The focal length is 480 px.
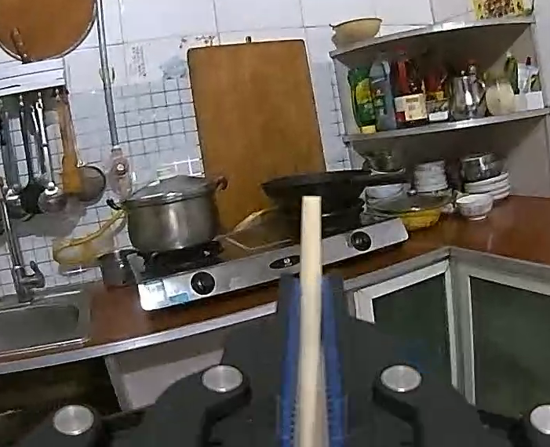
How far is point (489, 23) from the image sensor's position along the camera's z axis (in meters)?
1.36

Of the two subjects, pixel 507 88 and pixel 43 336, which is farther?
pixel 507 88

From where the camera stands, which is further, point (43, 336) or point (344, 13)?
point (344, 13)

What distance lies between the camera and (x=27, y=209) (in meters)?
1.30

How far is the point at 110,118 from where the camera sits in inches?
57.01

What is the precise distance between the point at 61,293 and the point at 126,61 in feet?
2.49

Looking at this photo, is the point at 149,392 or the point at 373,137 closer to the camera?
the point at 149,392

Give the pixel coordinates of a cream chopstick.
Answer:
(311, 390)

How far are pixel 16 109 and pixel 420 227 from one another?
129.6 centimetres

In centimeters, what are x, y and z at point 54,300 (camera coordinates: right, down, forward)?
(-64.2, 24.0, 130.2)

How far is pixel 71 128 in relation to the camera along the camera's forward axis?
1.38m

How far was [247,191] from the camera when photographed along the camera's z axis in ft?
5.30

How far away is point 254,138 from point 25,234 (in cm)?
82.1

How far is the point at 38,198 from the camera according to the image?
50.86 inches

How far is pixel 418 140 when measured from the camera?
1.78m

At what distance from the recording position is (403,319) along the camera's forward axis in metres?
1.24

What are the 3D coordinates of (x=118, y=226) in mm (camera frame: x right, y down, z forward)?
(-498, 17, 1492)

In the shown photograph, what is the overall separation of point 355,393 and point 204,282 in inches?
41.04
